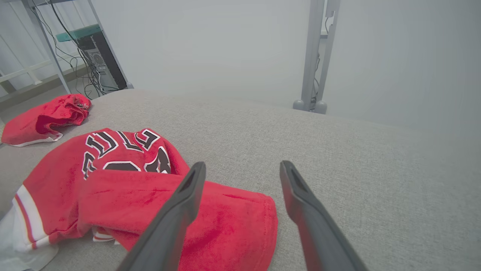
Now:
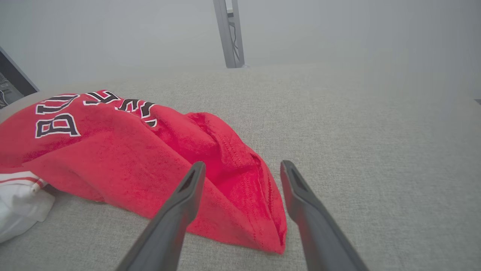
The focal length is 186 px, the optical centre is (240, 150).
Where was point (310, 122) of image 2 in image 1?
[424, 239]
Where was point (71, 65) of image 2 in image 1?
[159, 67]
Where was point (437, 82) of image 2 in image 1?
out of view
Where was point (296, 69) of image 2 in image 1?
[401, 142]
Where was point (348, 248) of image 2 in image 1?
on the gripper
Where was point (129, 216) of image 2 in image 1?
out of view
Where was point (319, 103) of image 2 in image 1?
[436, 209]
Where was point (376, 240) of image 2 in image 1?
out of view
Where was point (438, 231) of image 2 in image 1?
out of view
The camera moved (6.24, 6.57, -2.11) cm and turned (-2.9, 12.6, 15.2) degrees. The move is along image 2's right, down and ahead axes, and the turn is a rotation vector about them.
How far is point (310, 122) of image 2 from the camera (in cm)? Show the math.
In image 1: (424, 239)
Lens distortion: too large to triangulate
Estimated depth ≈ 22.7 cm
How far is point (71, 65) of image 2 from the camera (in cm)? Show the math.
In image 1: (159, 67)
Lens distortion: too large to triangulate
Estimated depth ≈ 76.2 cm
